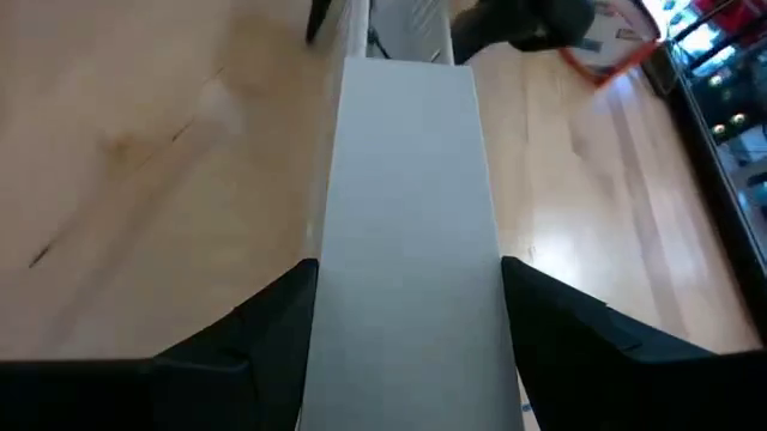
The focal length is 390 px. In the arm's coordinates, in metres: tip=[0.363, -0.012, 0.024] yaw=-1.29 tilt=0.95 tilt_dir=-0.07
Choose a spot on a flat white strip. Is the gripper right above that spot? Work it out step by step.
Flat white strip: at (408, 228)
Where the gripper would land: (421, 281)
Offset right in the picture ≈ -0.011 m
Offset up in the picture ≈ 0.010 m
Picture right, in the arm's axes = (cos(yaw), sin(yaw)) = (cos(-1.29), sin(-1.29)) = (0.277, -0.961)
Picture up, in the arm's axes = (-sin(yaw), cos(yaw)) = (0.961, 0.277)
Move = offset right × picture right + offset up × picture up = -0.011 × (0.277, -0.961) + 0.010 × (0.961, 0.277) = (0.007, 0.013) m
New position = tip + move = (0.363, -0.012) + (0.007, 0.013) = (0.370, 0.001) m
Distance to move = √(0.007² + 0.013²) = 0.015 m
Lined up (within 0.02 m)? 0.015 < 0.02, so yes
